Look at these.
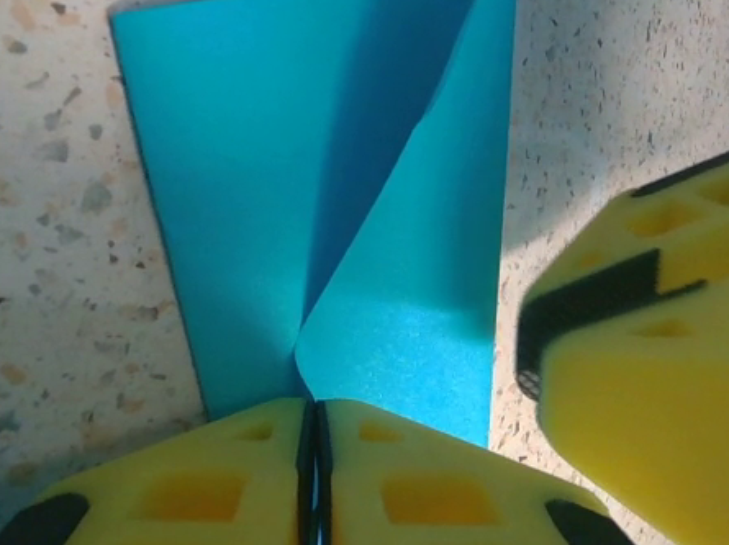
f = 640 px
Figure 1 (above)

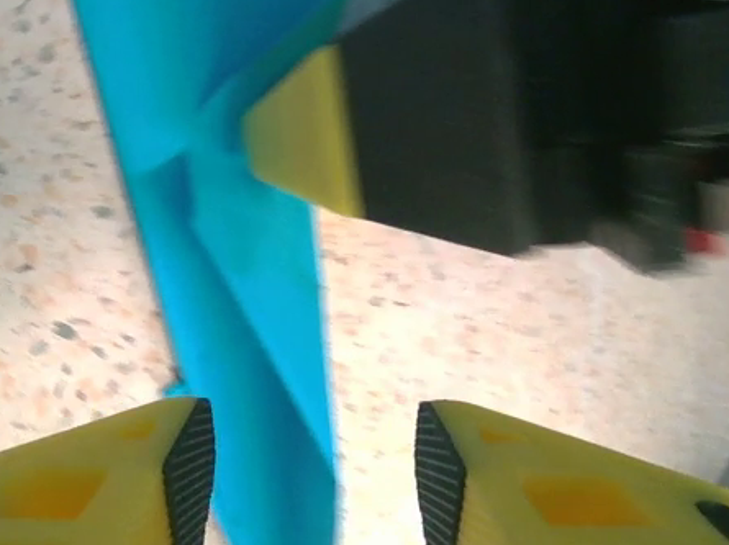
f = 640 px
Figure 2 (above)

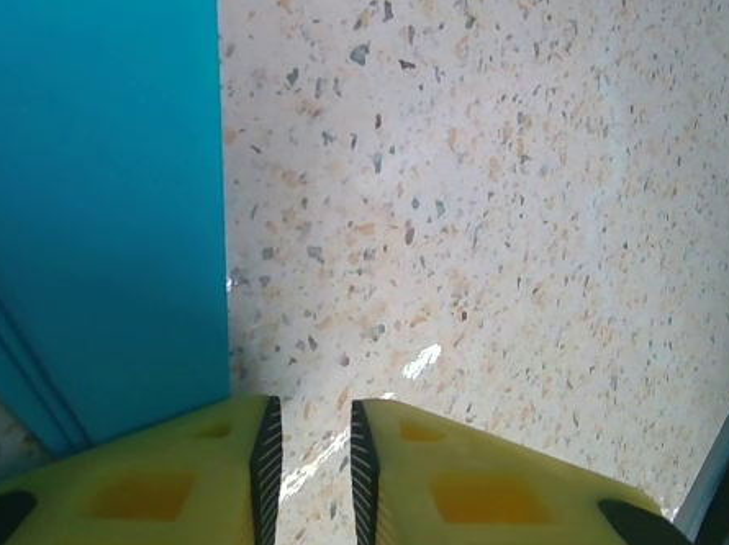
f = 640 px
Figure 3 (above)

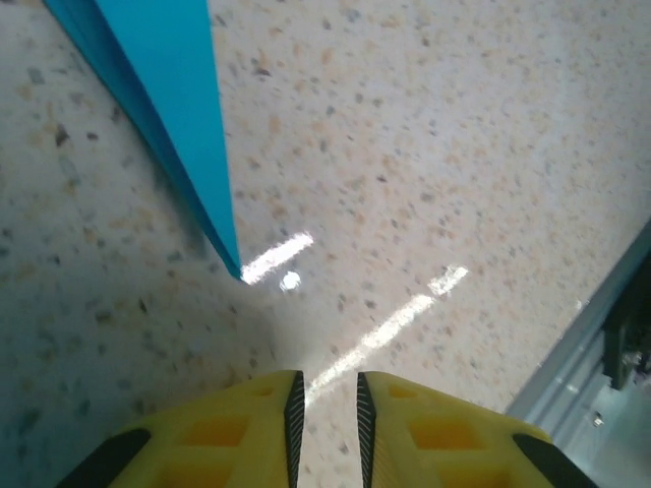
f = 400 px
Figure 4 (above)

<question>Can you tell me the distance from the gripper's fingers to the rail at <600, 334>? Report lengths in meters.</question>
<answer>0.253</answer>
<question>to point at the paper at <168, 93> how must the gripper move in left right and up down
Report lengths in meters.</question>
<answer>left 0.027; up 0.065</answer>
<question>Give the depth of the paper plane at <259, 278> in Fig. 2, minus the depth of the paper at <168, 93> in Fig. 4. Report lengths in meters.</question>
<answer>0.098</answer>
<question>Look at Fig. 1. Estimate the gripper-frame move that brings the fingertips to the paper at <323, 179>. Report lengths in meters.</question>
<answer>right 0.001; up 0.032; forward 0.018</answer>
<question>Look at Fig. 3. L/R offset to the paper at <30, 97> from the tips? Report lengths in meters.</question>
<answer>left 0.031</answer>
